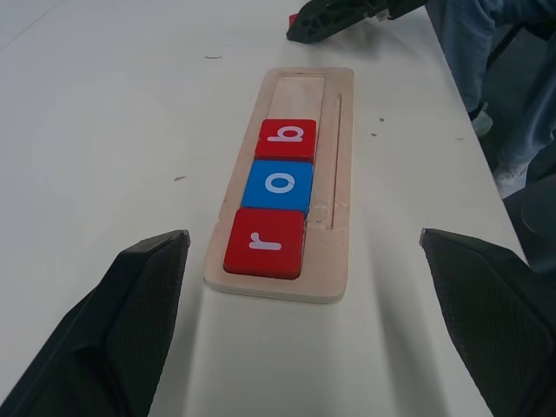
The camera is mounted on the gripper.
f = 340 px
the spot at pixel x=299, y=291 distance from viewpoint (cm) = 13.2
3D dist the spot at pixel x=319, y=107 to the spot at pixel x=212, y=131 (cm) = 6.6
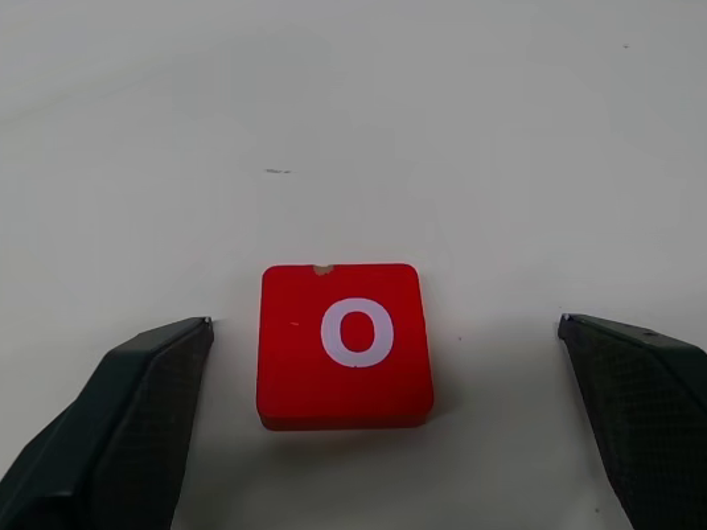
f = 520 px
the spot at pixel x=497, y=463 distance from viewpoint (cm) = 9.4
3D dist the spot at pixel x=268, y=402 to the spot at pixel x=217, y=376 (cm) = 1.9
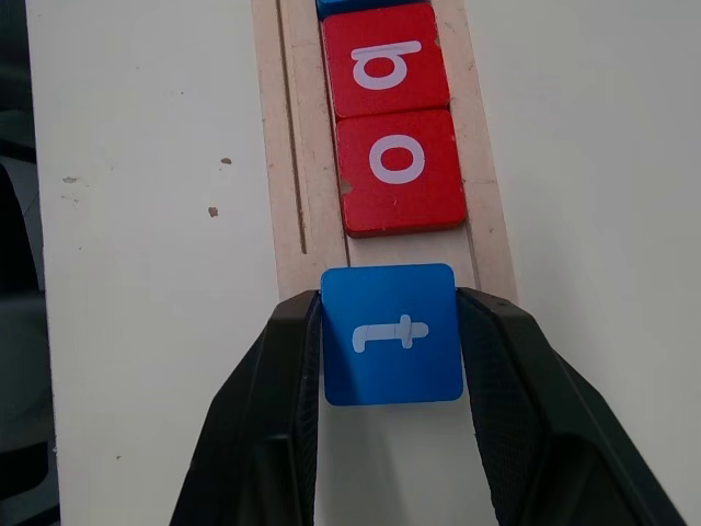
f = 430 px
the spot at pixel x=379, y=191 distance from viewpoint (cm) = 10.9
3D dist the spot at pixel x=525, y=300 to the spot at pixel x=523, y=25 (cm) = 8.0
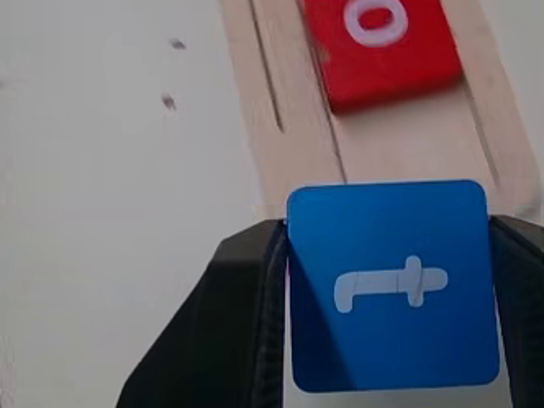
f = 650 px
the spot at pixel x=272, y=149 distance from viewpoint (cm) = 15.1
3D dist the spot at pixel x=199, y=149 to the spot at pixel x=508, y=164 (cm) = 7.2
